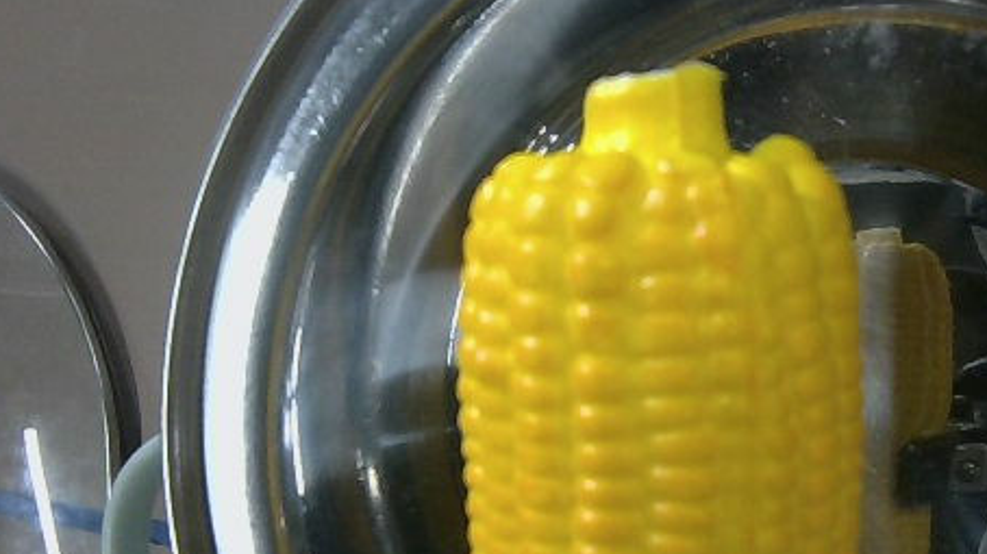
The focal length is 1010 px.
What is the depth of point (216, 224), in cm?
19.4
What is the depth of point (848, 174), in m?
0.229
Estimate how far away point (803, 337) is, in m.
0.111
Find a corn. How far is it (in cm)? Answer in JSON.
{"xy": [659, 359], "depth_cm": 11.0}
